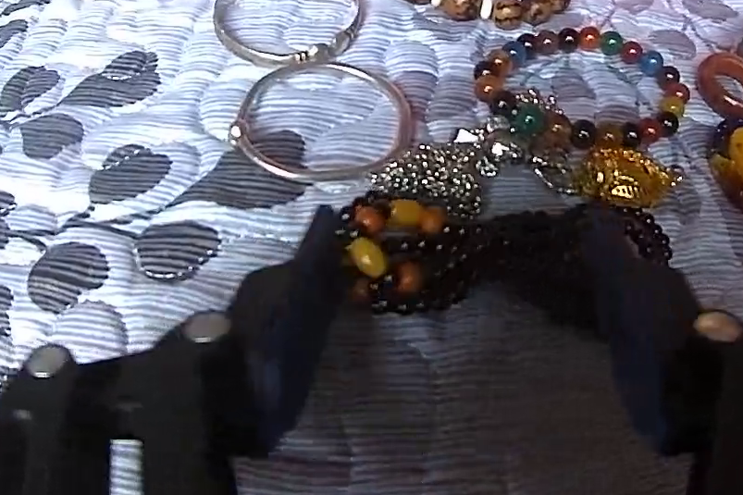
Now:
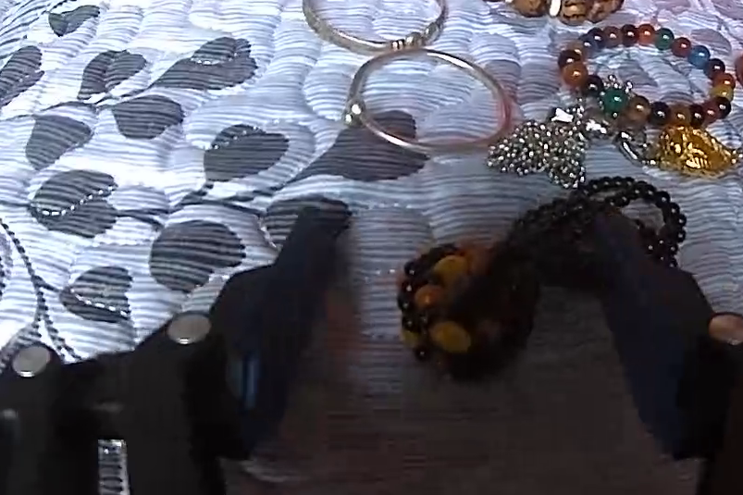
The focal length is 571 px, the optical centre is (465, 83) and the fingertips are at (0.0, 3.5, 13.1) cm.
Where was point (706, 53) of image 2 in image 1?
[659, 59]
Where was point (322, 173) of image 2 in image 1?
[198, 198]
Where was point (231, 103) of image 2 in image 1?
[129, 121]
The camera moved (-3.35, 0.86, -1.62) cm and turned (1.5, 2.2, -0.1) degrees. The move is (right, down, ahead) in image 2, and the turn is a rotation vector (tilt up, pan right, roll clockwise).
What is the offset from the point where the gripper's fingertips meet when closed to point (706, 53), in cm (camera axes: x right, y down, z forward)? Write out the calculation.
In image 1: (659, 59)
Lens distortion: too large to triangulate
Estimated depth ~ 20.3 cm
Right of the camera ~ 9.1 cm
Down from the camera ~ -1.2 cm
From the fingertips = (right, down, depth) - fingertips = (9.1, -1.2, 20.3) - (0.0, 3.5, 13.1) = (9.1, -4.7, 7.2) cm
Between the fingers? no
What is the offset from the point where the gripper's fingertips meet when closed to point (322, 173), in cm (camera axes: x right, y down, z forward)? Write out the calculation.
In image 1: (198, 198)
Lens distortion: too large to triangulate
Estimated depth ~ 13.7 cm
Right of the camera = (x - centre x) * depth / focal length = (322 - 465) * 13.7 / 571 = -3.4 cm
Down from the camera = (y - centre y) * depth / focal length = (173 - 83) * 13.7 / 571 = 2.2 cm
From the fingertips = (right, down, depth) - fingertips = (-3.4, 2.2, 13.7) - (0.0, 3.5, 13.1) = (-3.4, -1.3, 0.6) cm
Between the fingers? maybe
